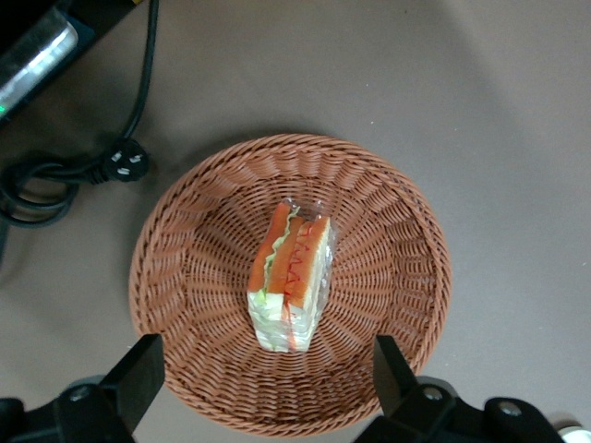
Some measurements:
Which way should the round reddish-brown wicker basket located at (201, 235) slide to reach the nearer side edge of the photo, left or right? Left.
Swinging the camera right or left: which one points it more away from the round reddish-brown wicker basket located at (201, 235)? Right.
